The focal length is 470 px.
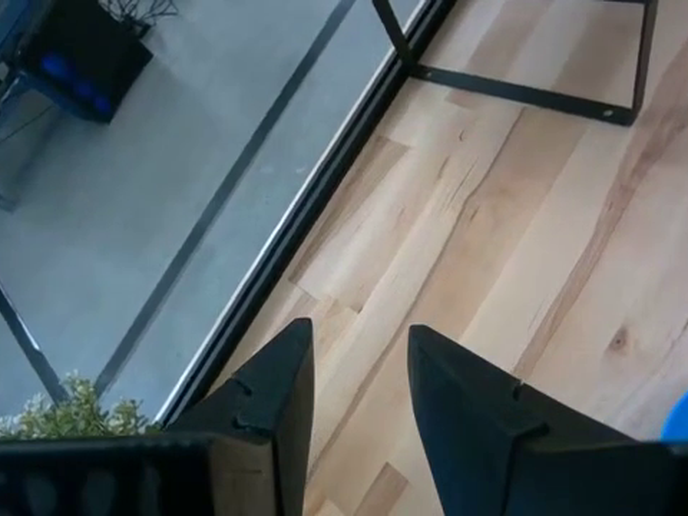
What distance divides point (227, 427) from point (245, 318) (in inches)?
15.99

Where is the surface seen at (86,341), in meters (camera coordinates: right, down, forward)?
(-1.052, 0.343, 1.834)

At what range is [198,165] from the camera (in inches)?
75.11

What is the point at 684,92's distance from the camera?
358 millimetres

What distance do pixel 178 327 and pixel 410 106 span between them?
1.40 meters

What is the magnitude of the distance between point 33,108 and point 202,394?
117.14 inches

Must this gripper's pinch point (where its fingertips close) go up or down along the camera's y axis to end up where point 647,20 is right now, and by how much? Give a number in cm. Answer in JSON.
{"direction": "up", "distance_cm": 16.0}

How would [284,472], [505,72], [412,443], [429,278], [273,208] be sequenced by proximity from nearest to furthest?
[284,472] < [412,443] < [429,278] < [505,72] < [273,208]

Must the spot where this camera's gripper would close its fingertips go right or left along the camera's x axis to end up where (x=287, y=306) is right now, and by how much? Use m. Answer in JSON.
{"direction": "left", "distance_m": 0.060}

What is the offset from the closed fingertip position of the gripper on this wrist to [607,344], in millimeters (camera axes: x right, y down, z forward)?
(174, 39, 212)

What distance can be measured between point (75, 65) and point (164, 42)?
470 mm

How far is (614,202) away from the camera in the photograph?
352mm

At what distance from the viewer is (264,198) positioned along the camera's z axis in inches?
65.76

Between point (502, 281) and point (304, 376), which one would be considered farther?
point (502, 281)

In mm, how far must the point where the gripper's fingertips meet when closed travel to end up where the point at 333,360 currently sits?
305

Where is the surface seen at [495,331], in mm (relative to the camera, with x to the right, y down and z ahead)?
(114, 56, 356)

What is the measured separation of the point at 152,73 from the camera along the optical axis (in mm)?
2312

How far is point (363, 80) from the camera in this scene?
1663 millimetres

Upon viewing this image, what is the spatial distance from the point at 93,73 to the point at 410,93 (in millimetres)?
2251

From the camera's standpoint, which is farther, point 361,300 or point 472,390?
point 361,300

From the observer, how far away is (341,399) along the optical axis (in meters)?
0.39

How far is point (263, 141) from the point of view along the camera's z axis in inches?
70.21

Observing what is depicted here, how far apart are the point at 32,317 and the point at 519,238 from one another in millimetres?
2323

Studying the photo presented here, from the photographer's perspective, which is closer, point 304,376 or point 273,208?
point 304,376

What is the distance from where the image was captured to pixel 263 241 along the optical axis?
62.96 inches

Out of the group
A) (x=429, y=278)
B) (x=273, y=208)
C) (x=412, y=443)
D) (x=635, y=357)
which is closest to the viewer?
(x=635, y=357)

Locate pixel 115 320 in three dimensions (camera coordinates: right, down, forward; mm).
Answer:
(-913, 249, 1799)
